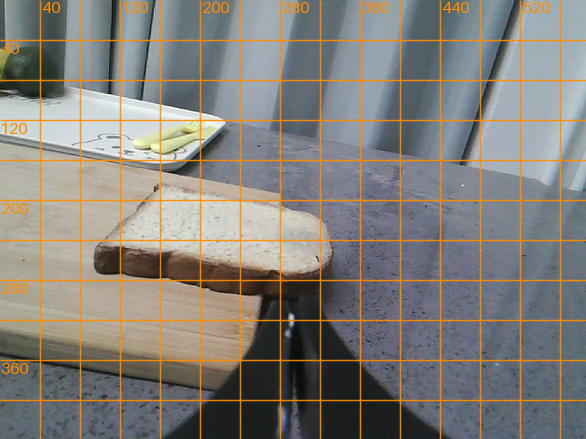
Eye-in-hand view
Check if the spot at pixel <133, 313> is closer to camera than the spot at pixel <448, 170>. Yes
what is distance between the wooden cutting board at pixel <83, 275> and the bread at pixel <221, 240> 81 millimetres
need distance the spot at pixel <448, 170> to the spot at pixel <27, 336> 625 millimetres
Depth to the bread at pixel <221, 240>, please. 288 millimetres
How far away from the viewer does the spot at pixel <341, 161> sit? 646 millimetres
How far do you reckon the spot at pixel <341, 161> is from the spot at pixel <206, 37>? 322 millimetres
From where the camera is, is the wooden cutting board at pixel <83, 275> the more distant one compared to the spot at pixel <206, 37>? No
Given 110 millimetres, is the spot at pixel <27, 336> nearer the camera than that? No
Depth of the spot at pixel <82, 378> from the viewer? 211 millimetres
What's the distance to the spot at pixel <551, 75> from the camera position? 683 millimetres
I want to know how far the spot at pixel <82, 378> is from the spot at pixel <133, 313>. 37 millimetres
